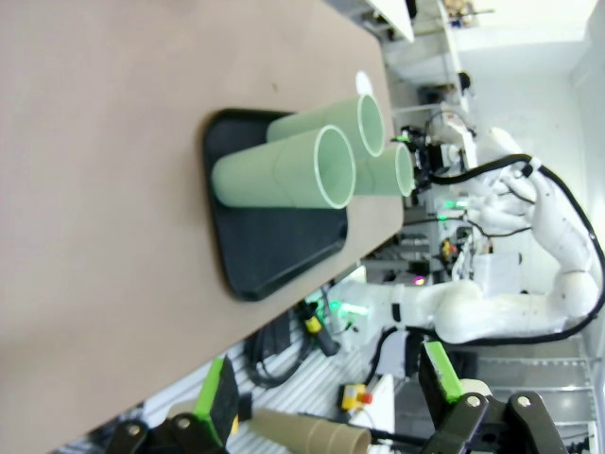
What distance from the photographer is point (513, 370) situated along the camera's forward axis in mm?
3527

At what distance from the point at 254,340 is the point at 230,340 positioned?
0.815 feet

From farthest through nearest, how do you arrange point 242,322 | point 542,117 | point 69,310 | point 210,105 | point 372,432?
point 542,117 > point 372,432 > point 242,322 > point 210,105 > point 69,310

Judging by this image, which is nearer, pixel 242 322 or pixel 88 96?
pixel 88 96

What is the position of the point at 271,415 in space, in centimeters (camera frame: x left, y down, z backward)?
(6.3, 37.7, -64.2)

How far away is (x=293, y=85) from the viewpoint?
0.563m

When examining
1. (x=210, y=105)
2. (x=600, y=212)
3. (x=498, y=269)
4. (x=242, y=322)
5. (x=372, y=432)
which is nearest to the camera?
(x=210, y=105)

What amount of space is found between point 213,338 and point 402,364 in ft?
7.874

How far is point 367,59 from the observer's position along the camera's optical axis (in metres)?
0.849

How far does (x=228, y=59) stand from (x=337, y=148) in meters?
0.212

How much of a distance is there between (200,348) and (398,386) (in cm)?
340.5

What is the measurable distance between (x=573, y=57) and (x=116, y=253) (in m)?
4.516

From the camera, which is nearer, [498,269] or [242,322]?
[242,322]

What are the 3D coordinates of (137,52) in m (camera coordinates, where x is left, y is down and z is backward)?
(0.183, -0.200, -0.316)

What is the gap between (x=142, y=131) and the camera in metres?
0.332

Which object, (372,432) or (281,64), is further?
(372,432)

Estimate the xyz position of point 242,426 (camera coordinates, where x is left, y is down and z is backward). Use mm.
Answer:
(126, 406, -640)

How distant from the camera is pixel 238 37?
1.473 feet

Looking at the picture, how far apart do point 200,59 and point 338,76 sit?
0.396 meters

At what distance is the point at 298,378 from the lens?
808mm

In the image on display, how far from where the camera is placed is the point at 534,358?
3.590 m

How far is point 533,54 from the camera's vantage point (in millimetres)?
2852

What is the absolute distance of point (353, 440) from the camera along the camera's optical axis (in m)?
0.535
